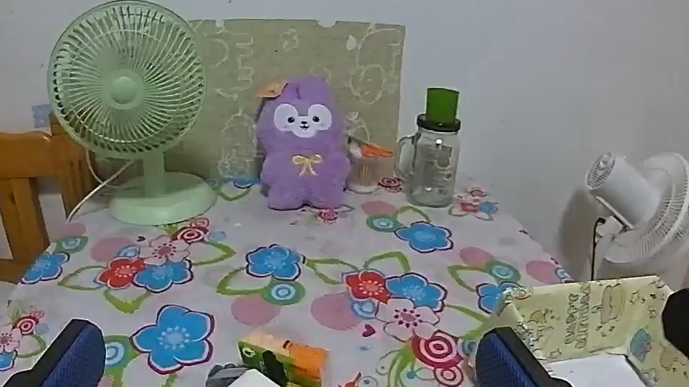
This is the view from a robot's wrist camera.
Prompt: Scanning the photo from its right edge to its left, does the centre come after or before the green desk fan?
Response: before

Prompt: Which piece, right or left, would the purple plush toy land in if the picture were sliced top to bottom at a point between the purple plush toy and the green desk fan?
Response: right

